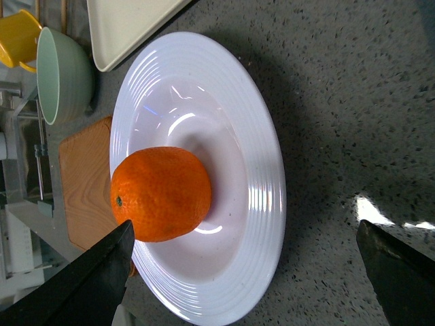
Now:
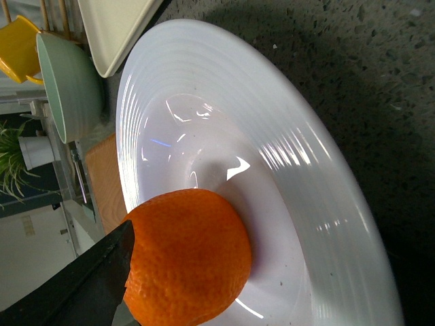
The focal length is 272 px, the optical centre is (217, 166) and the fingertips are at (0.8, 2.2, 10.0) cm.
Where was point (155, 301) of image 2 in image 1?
[147, 205]
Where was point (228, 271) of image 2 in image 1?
[196, 196]
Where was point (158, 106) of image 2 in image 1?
[158, 85]
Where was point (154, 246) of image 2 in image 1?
[150, 170]
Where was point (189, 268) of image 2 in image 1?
[172, 187]
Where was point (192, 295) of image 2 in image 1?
[171, 204]
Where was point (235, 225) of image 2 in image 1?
[203, 171]
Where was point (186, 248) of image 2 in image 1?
[170, 175]
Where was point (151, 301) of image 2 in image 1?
[144, 206]
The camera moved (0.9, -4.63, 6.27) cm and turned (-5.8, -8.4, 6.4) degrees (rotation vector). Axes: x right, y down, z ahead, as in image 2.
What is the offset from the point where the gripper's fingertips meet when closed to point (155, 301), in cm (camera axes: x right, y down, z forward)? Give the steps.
Match in image 1: (147, 205)
Lens distortion: small
Without the rotation = (147, 205) rotated by (5.8, 8.4, -6.4) degrees = (192, 182)
Parallax in y = 182 − 301 = -119 px
Pixels from centre = 182 − 166 = 16 px
Depth = (focal length × move down − pixels from centre × move ahead) / parallax = (272 × (-4.63) − 16 × 6.27) / (-119) = (-1259.36 − 100.32) / (-119) = -1359.68 / (-119) = 11.4 cm
Right of the camera = (x − centre x) × depth / focal length = (155 − 217) × 11.4 / 272 = -2.6 cm
Down from the camera = (y − centre y) × depth / focal length = (301 − 166) × 11.4 / 272 = 5.7 cm
From the fingertips = (right, down, depth) − fingertips = (-2.6, 5.7, 11.4) − (0.8, 2.2, 10.0) = (-3.4, 3.5, 1.4) cm
Would closing now pinch that exact spot? no
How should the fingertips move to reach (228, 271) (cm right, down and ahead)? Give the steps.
Match in image 1: (196, 196)
Lens distortion: small
Without the rotation = (196, 196) rotated by (5.8, 8.4, -6.4) degrees = (238, 168)
Parallax in y = 168 − 271 = -103 px
Pixels from centre = 168 − 166 = 2 px
Depth = (focal length × move down − pixels from centre × move ahead) / parallax = (272 × (-4.63) − 2 × 6.27) / (-103) = (-1259.36 − 12.54) / (-103) = -1271.9 / (-103) = 12.3 cm
Right of the camera = (x − centre x) × depth / focal length = (228 − 217) × 12.3 / 272 = 0.5 cm
Down from the camera = (y − centre y) × depth / focal length = (271 − 166) × 12.3 / 272 = 4.7 cm
From the fingertips = (right, down, depth) − fingertips = (0.5, 4.7, 12.3) − (0.8, 2.2, 10.0) = (-0.3, 2.5, 2.3) cm
Would closing now pinch that exact spot? no
